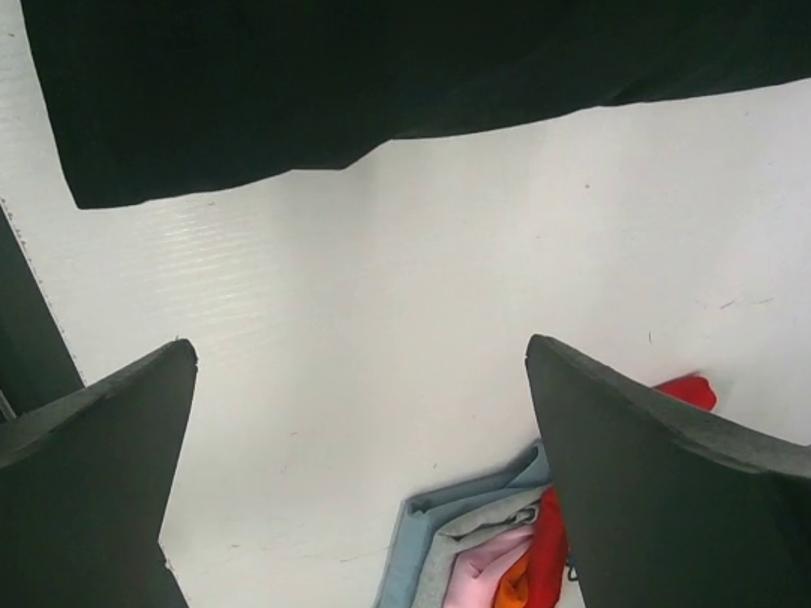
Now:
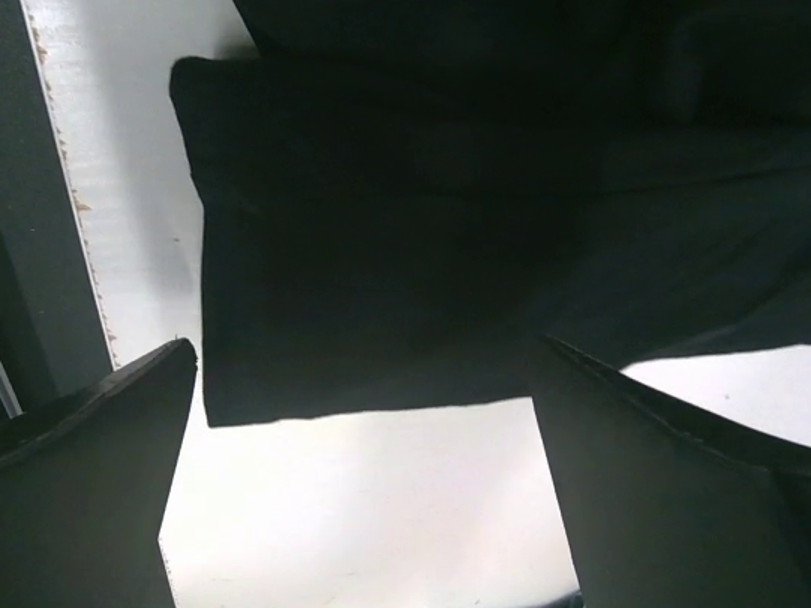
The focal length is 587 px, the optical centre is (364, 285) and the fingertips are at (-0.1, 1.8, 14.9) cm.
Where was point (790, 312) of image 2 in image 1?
[579, 59]
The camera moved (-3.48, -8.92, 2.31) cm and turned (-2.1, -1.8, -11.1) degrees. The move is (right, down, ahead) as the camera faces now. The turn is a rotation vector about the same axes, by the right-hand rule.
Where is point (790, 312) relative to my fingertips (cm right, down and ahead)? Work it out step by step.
Match in image 1: (579, 59)
Lens distortion: small
Corrected for the turn = (579, 59) rotated by (2.1, 1.8, 11.1) degrees = (646, 80)
Parallax in y = 80 - 312 = -232 px
Pixels from centre = 80 - 285 = -205 px
Depth = (focal length · move down - pixels from centre · move ahead) / parallax = (587 · (-8.92) - (-205) · 2.31) / (-232) = (-5236.04 - (-473.55)) / (-232) = -4762.49 / (-232) = 20.5 cm
Right of the camera ≈ 15.1 cm
Down from the camera ≈ 1.0 cm
Offset = (right, down, depth) - fingertips = (15.1, 1.0, 20.5) - (-0.1, 1.8, 14.9) = (15.2, -0.8, 5.6) cm
Would the fingertips close on that exact spot? no
